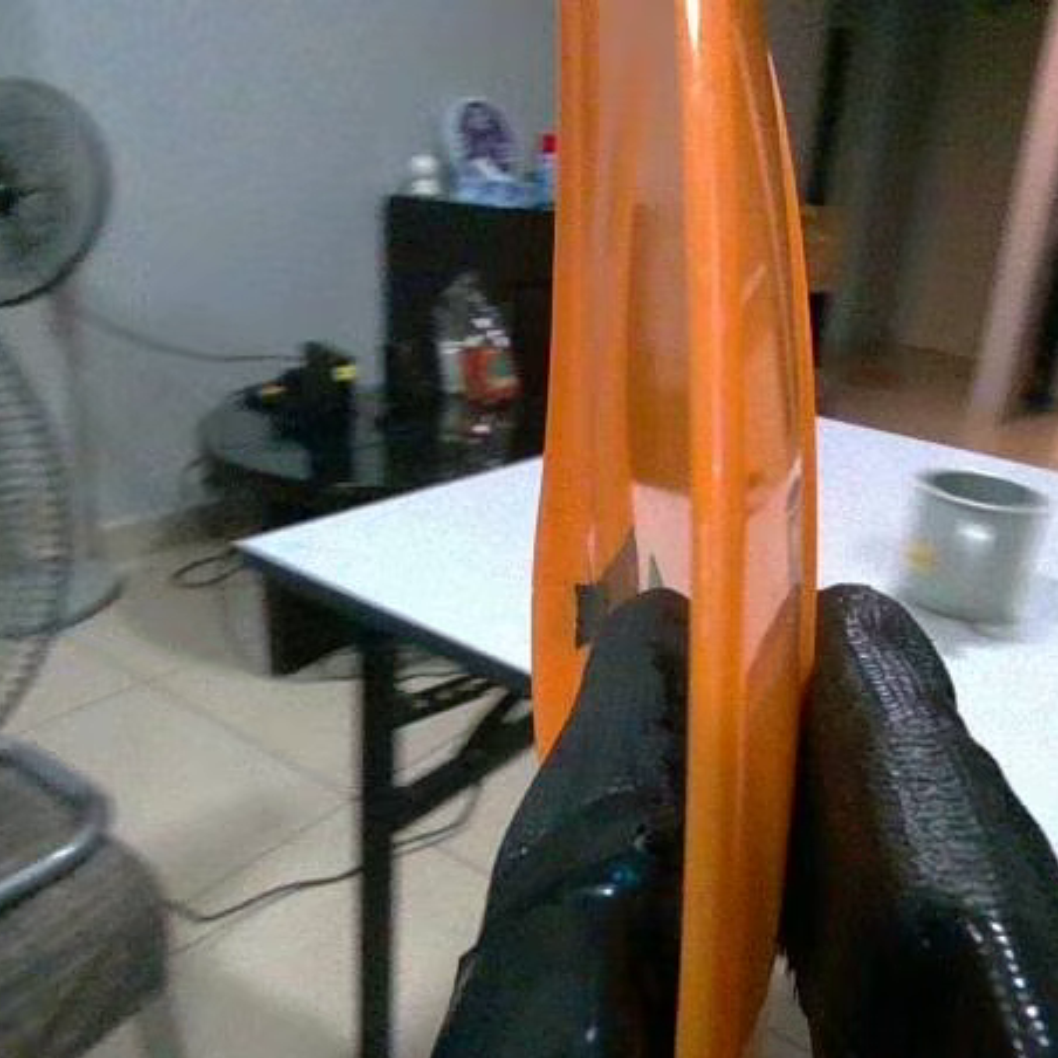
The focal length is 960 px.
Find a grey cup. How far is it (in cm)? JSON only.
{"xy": [972, 541], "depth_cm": 54.9}
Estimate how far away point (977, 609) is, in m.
0.570
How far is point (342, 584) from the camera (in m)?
0.557
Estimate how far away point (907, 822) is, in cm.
6.2
